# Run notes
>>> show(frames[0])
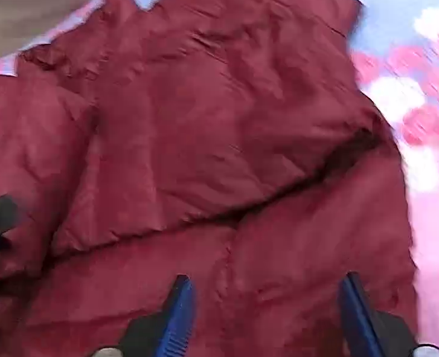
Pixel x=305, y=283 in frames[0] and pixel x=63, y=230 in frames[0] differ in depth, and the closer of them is pixel x=305, y=283 in frames[0].
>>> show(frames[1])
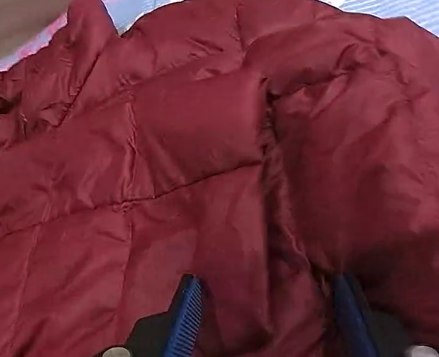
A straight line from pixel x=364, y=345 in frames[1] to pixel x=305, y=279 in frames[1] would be 4 centimetres long.
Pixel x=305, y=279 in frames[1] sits 11 centimetres from the camera.
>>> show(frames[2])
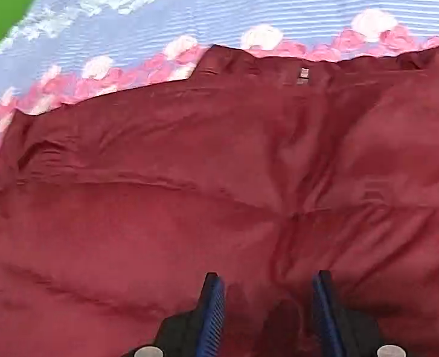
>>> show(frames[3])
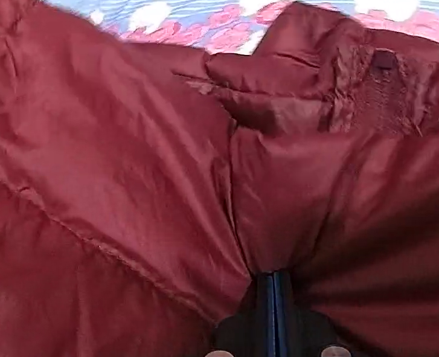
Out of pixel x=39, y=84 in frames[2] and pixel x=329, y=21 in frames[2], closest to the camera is pixel x=329, y=21 in frames[2].
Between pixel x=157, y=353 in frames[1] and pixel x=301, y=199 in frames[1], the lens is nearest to pixel x=157, y=353 in frames[1].
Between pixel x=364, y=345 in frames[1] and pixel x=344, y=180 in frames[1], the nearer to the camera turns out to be pixel x=364, y=345 in frames[1].
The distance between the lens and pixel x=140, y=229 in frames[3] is 12 centimetres.
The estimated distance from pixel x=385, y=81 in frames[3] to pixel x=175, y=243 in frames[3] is 10 centimetres.
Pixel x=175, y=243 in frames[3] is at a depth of 12 centimetres.
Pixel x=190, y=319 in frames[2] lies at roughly 9 centimetres from the camera.
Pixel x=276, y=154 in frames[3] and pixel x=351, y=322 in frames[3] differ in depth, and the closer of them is pixel x=351, y=322 in frames[3].
